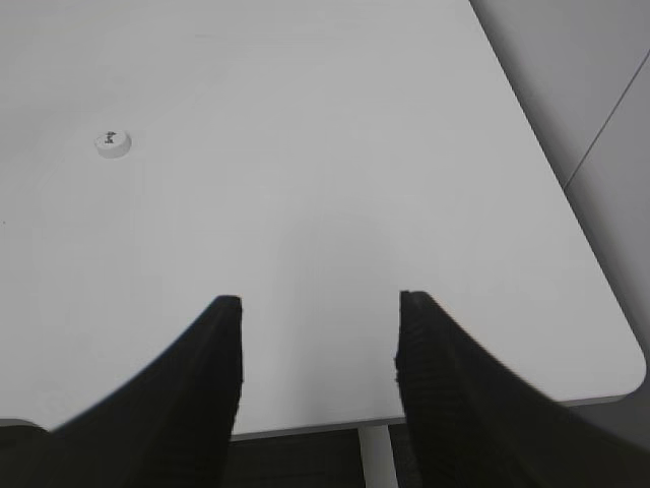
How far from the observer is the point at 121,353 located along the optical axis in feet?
1.16

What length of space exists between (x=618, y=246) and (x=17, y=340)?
1.581 feet

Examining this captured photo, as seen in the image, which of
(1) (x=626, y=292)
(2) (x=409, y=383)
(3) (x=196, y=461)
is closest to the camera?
(3) (x=196, y=461)

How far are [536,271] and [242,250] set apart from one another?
24.2 cm

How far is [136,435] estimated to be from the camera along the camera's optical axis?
2.62 inches

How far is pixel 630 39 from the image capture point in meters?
0.40

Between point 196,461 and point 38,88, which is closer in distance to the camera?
point 196,461

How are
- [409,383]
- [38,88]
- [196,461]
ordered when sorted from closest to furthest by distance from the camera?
[196,461]
[409,383]
[38,88]

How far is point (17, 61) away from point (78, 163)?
0.17 meters

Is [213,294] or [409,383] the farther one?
[213,294]

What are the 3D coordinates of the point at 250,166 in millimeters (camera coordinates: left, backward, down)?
(71, -458, -55)

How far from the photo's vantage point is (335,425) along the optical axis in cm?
33.6

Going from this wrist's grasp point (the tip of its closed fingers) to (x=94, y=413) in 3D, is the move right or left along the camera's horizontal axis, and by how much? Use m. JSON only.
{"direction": "left", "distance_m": 0.032}

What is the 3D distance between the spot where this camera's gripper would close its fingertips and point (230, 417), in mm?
29

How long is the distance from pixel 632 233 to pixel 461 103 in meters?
0.20

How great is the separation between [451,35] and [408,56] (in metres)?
0.07

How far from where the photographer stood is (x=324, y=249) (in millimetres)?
412

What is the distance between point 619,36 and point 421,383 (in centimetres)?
43.0

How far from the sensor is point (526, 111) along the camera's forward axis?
1.882 ft

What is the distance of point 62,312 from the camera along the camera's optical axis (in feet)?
1.20

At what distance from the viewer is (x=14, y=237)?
15.77 inches

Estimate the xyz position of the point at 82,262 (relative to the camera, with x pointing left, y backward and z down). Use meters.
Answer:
(0.191, -0.392, 0.029)

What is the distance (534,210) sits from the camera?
44.7 centimetres

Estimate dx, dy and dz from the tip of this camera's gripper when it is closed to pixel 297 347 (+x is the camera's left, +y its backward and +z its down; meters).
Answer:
(0.021, -0.241, 0.063)

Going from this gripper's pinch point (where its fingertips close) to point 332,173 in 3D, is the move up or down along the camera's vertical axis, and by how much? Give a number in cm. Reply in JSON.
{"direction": "up", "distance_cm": 7.4}

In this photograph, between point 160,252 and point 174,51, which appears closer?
point 160,252

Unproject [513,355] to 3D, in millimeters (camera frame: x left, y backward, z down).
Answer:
(-137, -368, 95)
